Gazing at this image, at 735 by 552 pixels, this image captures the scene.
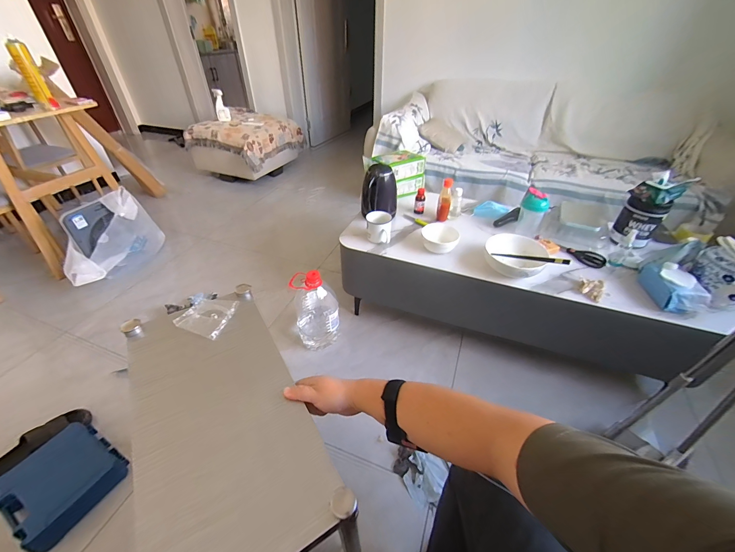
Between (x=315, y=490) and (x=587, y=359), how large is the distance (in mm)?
1079

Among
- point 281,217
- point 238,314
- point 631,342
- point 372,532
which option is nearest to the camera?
point 238,314

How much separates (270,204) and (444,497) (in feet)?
6.906

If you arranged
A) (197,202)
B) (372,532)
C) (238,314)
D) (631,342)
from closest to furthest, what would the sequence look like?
(238,314) < (372,532) < (631,342) < (197,202)

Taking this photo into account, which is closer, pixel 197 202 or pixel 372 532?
pixel 372 532

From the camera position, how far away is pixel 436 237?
1147 mm

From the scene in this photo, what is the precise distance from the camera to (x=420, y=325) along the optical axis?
4.454 feet

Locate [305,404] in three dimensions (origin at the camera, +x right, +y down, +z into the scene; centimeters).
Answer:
(-9.7, 20.1, 49.0)

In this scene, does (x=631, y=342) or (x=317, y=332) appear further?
(x=317, y=332)

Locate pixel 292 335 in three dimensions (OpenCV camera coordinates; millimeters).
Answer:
(-318, 251, 1321)

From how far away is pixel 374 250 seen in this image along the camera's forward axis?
3.735ft

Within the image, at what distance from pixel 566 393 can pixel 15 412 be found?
1.869m

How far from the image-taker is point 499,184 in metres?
1.837

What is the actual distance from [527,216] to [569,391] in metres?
0.663

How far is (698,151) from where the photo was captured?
5.314 ft

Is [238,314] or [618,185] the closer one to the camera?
[238,314]

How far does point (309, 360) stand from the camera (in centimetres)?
120.3

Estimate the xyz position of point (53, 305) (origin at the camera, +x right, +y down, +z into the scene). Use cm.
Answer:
(-145.5, 13.5, 144.7)

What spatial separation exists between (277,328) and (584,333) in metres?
1.144

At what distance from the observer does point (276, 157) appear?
246.1 centimetres

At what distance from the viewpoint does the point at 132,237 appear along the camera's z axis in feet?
5.129

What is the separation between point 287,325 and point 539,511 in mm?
1189

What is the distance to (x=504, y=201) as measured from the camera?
73.35 inches
